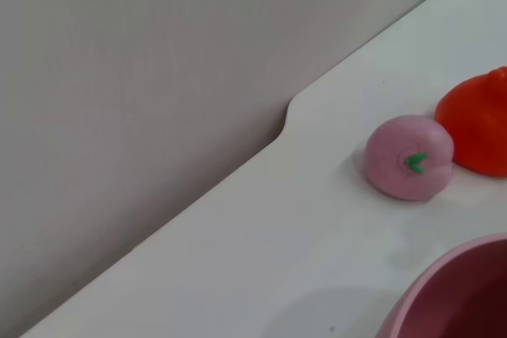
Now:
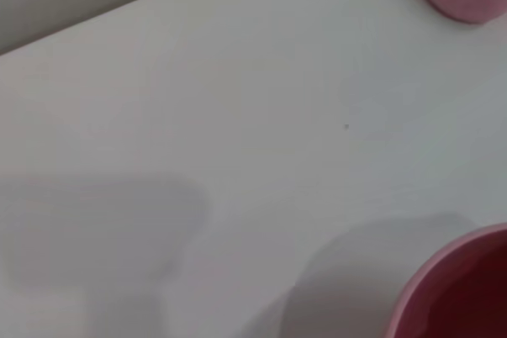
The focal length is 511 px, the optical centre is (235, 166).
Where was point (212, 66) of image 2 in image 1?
[200, 299]
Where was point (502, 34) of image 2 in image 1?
[450, 204]
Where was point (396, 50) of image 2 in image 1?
[359, 243]
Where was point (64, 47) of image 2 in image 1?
[70, 313]
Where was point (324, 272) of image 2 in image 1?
out of view
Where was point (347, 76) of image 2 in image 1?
[321, 279]
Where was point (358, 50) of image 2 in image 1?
[326, 251]
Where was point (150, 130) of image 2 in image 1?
out of view
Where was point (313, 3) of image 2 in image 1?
[278, 216]
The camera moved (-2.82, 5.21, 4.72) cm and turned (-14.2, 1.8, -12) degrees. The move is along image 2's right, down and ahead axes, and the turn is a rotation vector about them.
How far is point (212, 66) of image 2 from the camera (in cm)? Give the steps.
Match in image 1: (200, 299)
Lens distortion: small
Without the rotation = (200, 299) rotated by (14.2, -1.8, 12) degrees = (172, 159)
Parallax in y = 159 − 66 = 93 px
Pixels from centre = 159 − 166 = -7 px
Depth = (focal length × move down − pixels from centre × move ahead) / parallax = (511 × 5.21 − (-7) × 4.72) / 93 = (2662.31 − (-33.04)) / 93 = 2695.35 / 93 = 29.0 cm
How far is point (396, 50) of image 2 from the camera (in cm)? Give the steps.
Match in image 1: (359, 243)
Lens distortion: small
Without the rotation = (359, 243) rotated by (14.2, -1.8, 12) degrees = (336, 138)
Parallax in y = 138 − 50 = 88 px
Pixels from centre = 138 − 166 = -28 px
Depth = (focal length × move down − pixels from centre × move ahead) / parallax = (511 × 5.21 − (-28) × 4.72) / 88 = (2662.31 − (-132.16)) / 88 = 2794.47 / 88 = 31.8 cm
